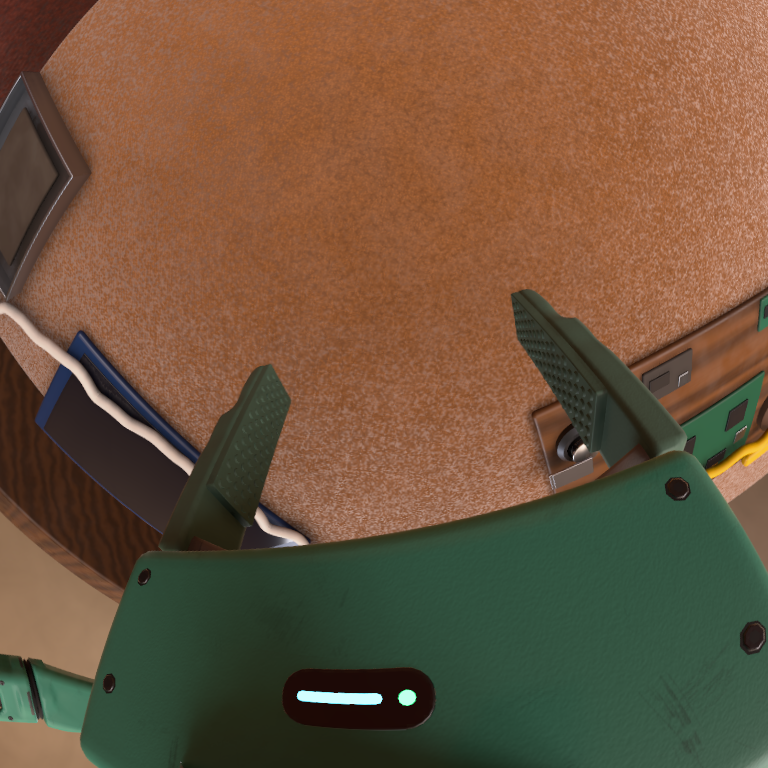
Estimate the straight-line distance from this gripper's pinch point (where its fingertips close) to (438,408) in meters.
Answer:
0.24

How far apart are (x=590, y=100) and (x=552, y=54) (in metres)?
0.05

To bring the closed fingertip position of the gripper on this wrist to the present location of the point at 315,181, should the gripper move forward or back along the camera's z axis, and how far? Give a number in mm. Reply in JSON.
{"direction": "forward", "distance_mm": 101}

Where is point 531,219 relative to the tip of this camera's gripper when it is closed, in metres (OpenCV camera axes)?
(0.124, -0.128, 0.116)

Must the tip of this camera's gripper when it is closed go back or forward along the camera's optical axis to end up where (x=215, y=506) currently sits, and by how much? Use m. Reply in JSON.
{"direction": "back", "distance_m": 0.053}

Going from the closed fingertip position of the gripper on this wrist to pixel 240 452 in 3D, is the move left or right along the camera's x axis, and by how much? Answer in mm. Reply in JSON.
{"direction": "left", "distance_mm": 52}

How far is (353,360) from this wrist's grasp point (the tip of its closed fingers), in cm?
19.9

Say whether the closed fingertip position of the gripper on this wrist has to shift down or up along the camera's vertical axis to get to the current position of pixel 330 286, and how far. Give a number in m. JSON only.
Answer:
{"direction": "up", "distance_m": 0.072}

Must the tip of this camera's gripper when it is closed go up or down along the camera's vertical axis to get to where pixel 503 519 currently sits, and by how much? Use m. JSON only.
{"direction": "down", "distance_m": 0.033}

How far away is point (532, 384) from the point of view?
35.8cm

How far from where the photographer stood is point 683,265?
27.1 centimetres

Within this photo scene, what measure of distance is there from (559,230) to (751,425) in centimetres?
59.7

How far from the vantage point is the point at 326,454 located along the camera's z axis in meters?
0.41

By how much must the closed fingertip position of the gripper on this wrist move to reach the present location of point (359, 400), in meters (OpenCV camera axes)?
(-0.029, 0.031, 0.223)

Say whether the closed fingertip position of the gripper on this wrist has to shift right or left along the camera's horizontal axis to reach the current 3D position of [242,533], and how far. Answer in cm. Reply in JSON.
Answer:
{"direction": "left", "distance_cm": 5.0}

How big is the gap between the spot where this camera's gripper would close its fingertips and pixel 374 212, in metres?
0.17

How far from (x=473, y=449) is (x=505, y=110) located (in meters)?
0.36

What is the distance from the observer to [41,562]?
38.17 inches

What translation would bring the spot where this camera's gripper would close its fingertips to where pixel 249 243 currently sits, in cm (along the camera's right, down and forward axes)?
(-12.1, -10.8, 12.8)

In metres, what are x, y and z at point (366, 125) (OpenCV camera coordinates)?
(-0.014, -0.201, 0.221)
